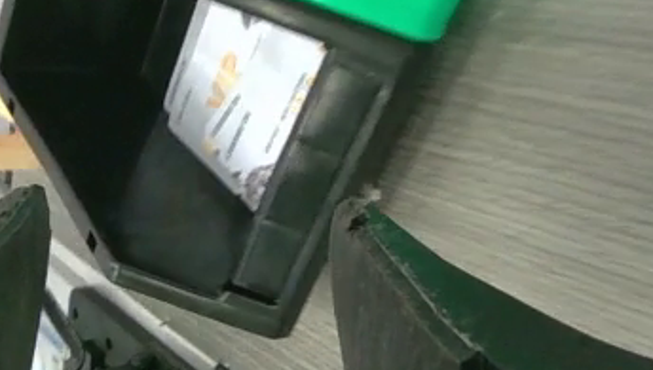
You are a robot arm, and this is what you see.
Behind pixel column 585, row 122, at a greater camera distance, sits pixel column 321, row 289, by 8.1cm.
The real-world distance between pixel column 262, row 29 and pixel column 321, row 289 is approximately 10.2cm.
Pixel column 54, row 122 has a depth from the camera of 33.2cm.
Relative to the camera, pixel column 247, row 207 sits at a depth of 33.6cm.
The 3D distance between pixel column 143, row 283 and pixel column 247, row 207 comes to 6.7cm.
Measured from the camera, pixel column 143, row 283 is 28.2cm away.
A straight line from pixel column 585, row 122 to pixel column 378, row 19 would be 6.3cm long.
